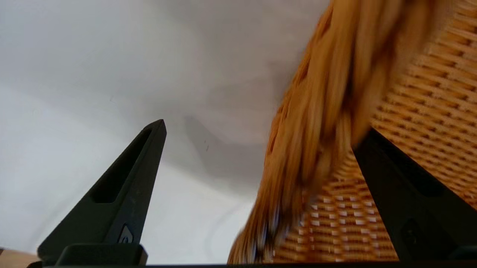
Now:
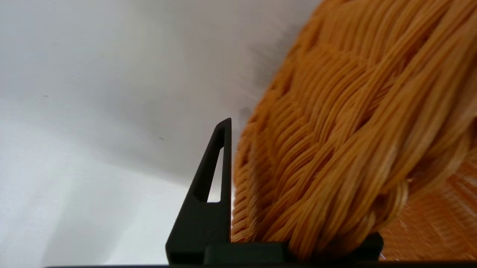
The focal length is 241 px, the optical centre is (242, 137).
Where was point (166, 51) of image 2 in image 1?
[232, 71]
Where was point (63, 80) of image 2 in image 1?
[133, 88]
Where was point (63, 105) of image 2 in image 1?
[127, 111]
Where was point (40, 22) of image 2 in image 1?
[127, 35]
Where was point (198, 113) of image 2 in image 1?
[249, 132]
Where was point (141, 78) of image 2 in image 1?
[204, 94]
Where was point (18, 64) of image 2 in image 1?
[98, 70]
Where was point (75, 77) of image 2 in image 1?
[143, 87]
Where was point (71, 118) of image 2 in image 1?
[131, 123]
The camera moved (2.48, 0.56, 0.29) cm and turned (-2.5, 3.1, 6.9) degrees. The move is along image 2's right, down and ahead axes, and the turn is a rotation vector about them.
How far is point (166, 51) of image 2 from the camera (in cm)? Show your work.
Match in image 1: (232, 71)
Lens distortion: small
Without the rotation = (232, 71) rotated by (2.5, -3.1, -6.9) degrees = (210, 62)
Disparity in x = 210 - 166 = 44 px
Pixels from centre = 210 - 242 = -32 px
Depth = (focal length * move right - pixels from centre * move ahead) / disparity = (241 * 2.48 - (-32) * 0.29) / 44 = (597.68 - (-9.28)) / 44 = 606.96 / 44 = 13.8 cm
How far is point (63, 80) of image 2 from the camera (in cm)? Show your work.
Match in image 1: (133, 88)
Lens distortion: small
Without the rotation = (133, 88) rotated by (2.5, -3.1, -6.9) degrees = (110, 90)
Disparity in x = 110 - 63 = 47 px
Pixels from centre = 110 - 242 = -132 px
Depth = (focal length * move right - pixels from centre * move ahead) / disparity = (241 * 2.48 - (-132) * 0.29) / 47 = (597.68 - (-38.28)) / 47 = 635.96 / 47 = 13.5 cm
